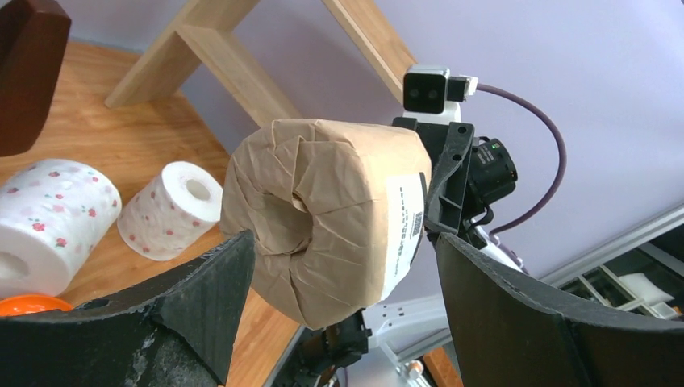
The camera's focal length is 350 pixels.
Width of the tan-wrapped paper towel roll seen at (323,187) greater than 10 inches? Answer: Nope.
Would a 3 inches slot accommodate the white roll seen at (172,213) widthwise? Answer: Nope.
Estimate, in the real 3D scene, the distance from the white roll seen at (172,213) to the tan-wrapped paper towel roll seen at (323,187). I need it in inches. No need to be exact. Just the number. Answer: 15
